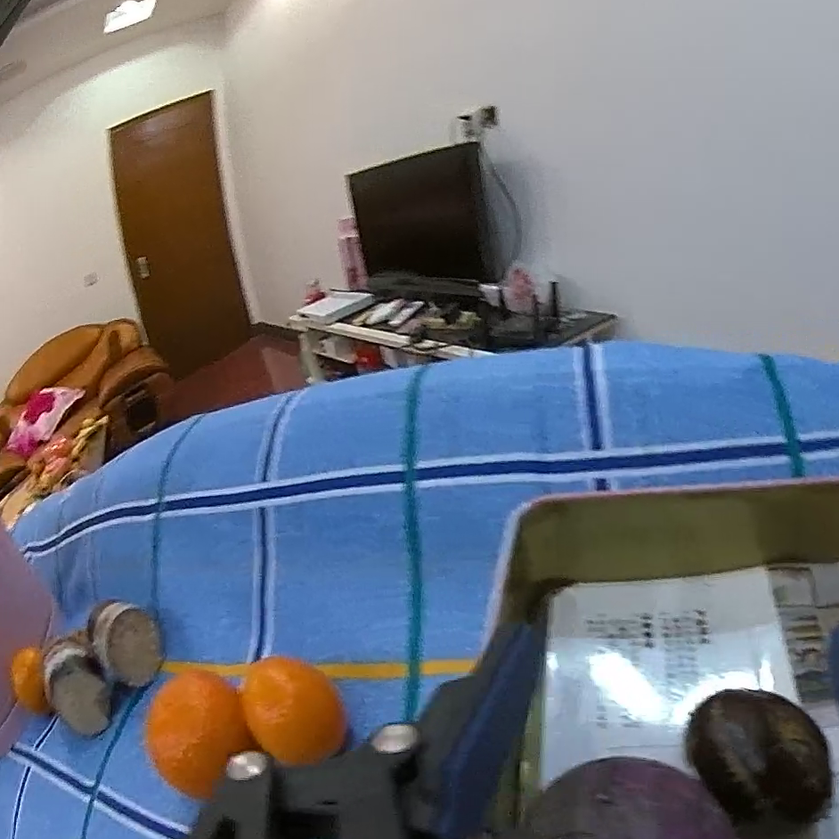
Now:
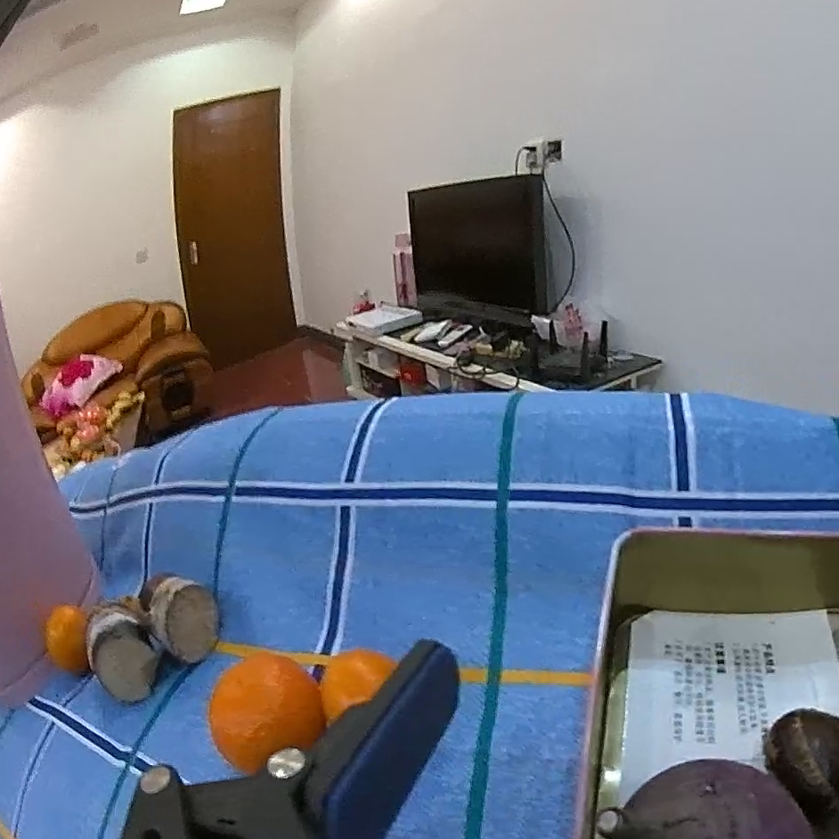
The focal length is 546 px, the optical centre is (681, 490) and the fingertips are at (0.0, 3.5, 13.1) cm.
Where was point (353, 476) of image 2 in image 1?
[267, 475]
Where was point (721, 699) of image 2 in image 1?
[649, 677]
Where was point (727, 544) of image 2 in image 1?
[644, 505]
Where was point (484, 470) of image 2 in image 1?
[391, 452]
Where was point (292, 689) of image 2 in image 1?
[214, 706]
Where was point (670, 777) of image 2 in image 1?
[570, 780]
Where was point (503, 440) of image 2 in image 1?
[408, 417]
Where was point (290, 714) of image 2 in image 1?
[215, 731]
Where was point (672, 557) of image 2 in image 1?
[584, 525]
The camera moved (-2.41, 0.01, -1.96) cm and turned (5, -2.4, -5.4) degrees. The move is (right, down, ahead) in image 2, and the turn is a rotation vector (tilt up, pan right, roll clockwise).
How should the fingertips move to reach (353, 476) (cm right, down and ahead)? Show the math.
Same point in image 1: (267, 475)
Lens distortion: too large to triangulate
Depth by eye ~ 22.3 cm
Right of the camera ~ -15.4 cm
Down from the camera ~ -0.7 cm
Offset = (right, down, depth) - fingertips = (-15.4, -0.7, 22.3) - (0.0, 3.5, 13.1) = (-15.4, -4.2, 9.2) cm
Is that point where the fingertips would close? no
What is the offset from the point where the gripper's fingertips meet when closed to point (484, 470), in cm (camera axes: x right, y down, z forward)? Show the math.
Same point in image 1: (391, 452)
Lens distortion: too large to triangulate
Depth by eye ~ 23.0 cm
Right of the camera ~ -8.6 cm
Down from the camera ~ -0.9 cm
Offset = (right, down, depth) - fingertips = (-8.6, -0.9, 23.0) - (0.0, 3.5, 13.1) = (-8.6, -4.4, 9.9) cm
Is that point where the fingertips would close? no
